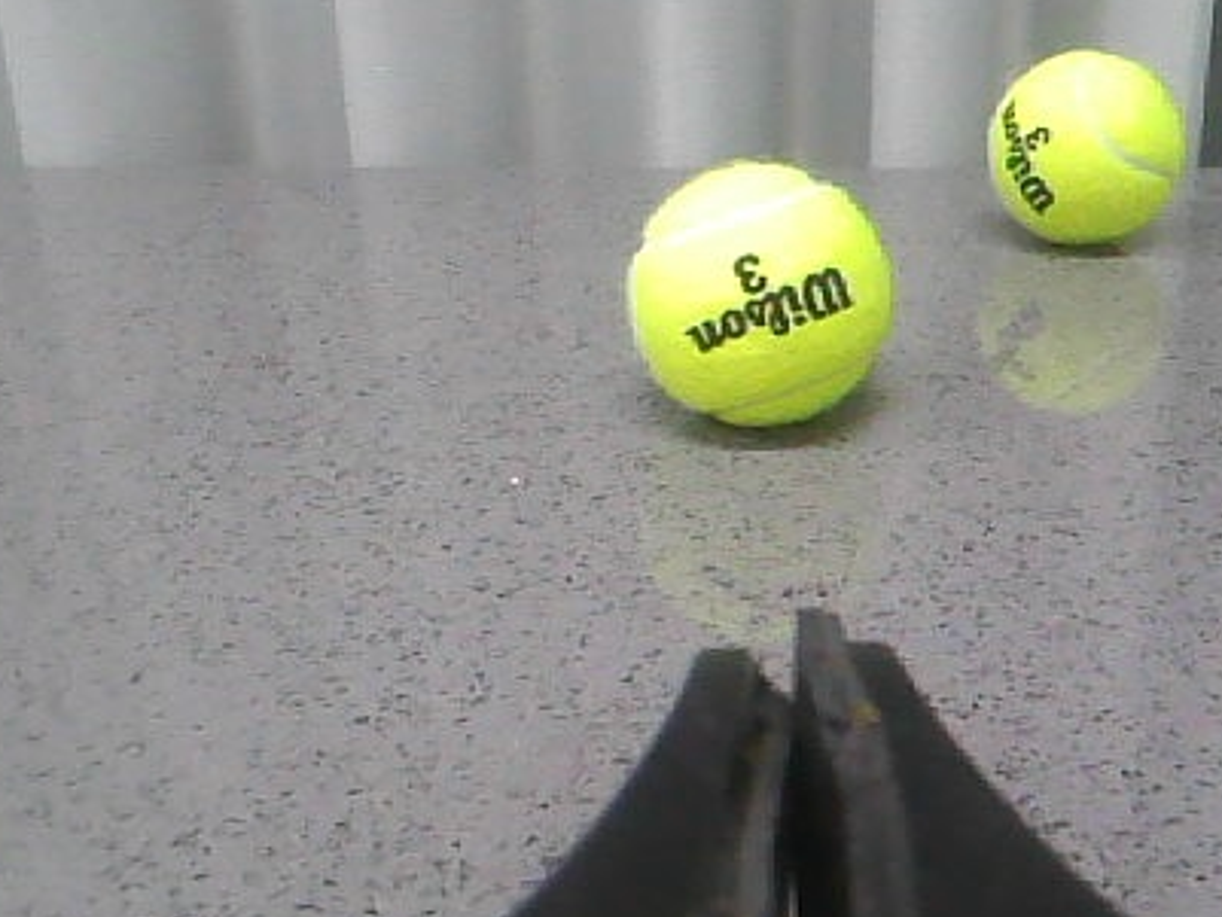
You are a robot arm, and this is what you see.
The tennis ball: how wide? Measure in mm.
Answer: ~64 millimeters
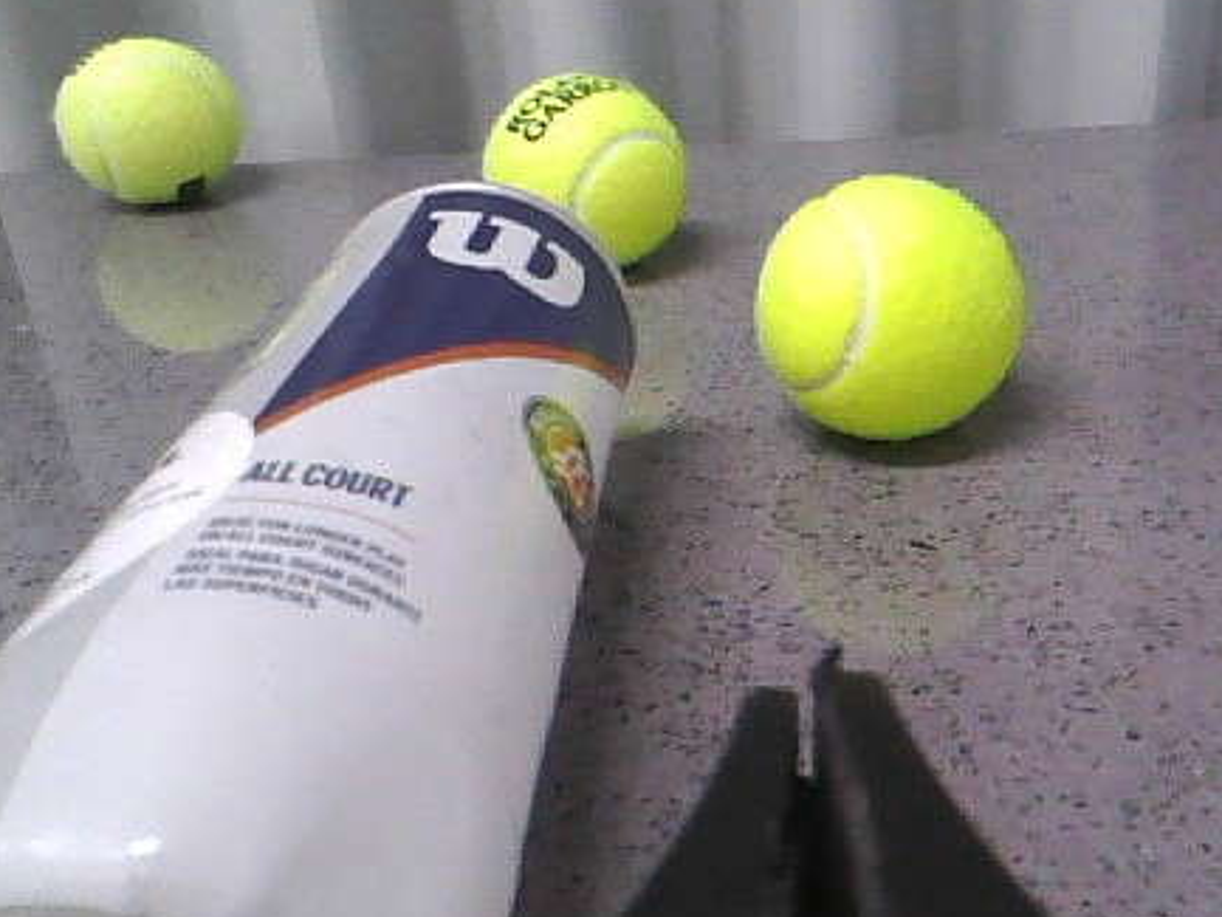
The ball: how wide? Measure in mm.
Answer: ~64 millimeters
